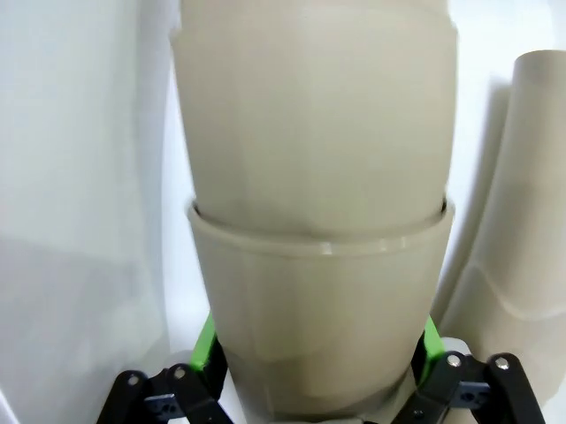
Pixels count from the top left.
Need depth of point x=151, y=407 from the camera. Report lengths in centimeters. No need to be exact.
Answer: 8
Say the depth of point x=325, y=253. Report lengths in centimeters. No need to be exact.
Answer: 6
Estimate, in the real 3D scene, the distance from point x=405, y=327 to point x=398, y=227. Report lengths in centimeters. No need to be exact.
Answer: 3
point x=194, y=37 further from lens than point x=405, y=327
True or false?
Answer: False
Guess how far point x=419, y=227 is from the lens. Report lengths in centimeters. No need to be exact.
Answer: 7
